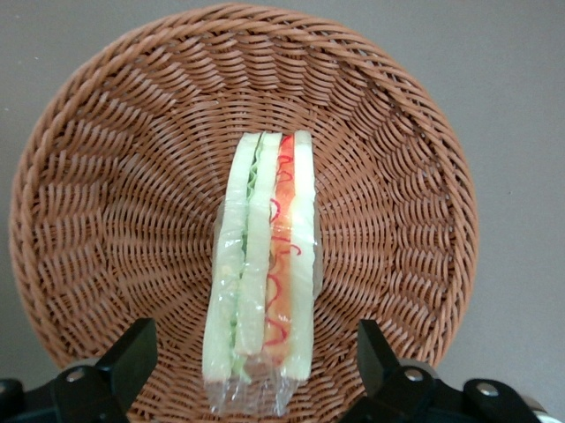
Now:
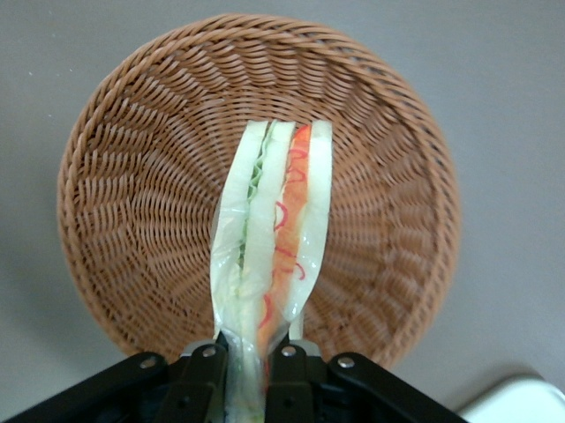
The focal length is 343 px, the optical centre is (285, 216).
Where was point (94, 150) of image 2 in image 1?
[62, 150]
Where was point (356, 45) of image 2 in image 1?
[374, 48]
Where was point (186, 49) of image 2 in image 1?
[182, 40]
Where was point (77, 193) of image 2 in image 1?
[37, 201]
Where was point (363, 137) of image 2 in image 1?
[370, 151]
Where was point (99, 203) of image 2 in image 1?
[64, 213]
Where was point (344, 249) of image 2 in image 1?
[345, 272]
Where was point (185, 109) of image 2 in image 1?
[173, 110]
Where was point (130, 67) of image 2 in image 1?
[113, 55]
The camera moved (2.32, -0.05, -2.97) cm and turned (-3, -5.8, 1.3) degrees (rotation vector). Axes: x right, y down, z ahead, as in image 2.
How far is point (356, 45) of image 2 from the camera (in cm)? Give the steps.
Match in image 1: (374, 48)
Lens distortion: small
Corrected for the turn = (374, 48) rotated by (3, 5.8, -1.3) degrees = (411, 17)
Parallax in x = 411 − 356 = 55 px
Pixels from centre = 411 − 285 = 126 px
Depth = (focal length × move right − pixels from centre × move ahead) / parallax = (343 × 2.32 − 126 × (-2.97)) / 55 = (795.76 − (-374.22)) / 55 = 1169.98 / 55 = 21.3 cm
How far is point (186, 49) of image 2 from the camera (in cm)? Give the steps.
Match in image 1: (182, 40)
Lens distortion: small
Corrected for the turn = (182, 40) rotated by (3, 5.8, -1.3) degrees = (212, 24)
Parallax in x = 212 − 186 = 26 px
Pixels from centre = 212 − 285 = -73 px
Depth = (focal length × move right − pixels from centre × move ahead) / parallax = (343 × 2.32 − (-73) × (-2.97)) / 26 = (795.76 − 216.81) / 26 = 578.95 / 26 = 22.3 cm
